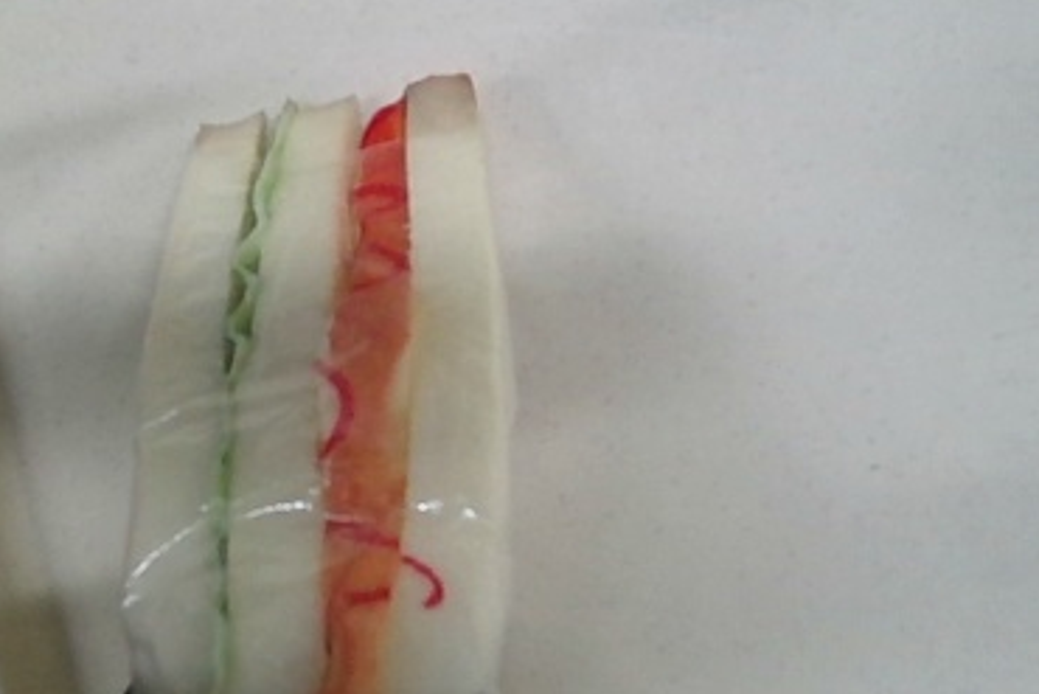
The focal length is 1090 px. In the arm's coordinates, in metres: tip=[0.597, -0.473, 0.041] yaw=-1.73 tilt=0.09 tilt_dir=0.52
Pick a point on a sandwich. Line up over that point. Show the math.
Sandwich: pixel (324, 465)
Where the gripper would land: (325, 658)
Gap right in the image ≈ 0.005 m
Gap up in the image ≈ 0.038 m
Image right, in the arm's axes = (cos(yaw), sin(yaw)) = (cos(-1.73), sin(-1.73)) = (-0.159, -0.987)
Image up, in the arm's axes = (-sin(yaw), cos(yaw)) = (0.987, -0.159)
Move = gap right × image right + gap up × image up = 0.005 × (-0.159, -0.987) + 0.038 × (0.987, -0.159) = (0.037, -0.011) m
Target = tip + move = (0.597, -0.473) + (0.037, -0.011) = (0.634, -0.484) m
Distance to move = √(0.037² + (-0.011)²) = 0.039 m
Lined up before the move (within 0.02 m)? 0.039 ≥ 0.02, so no
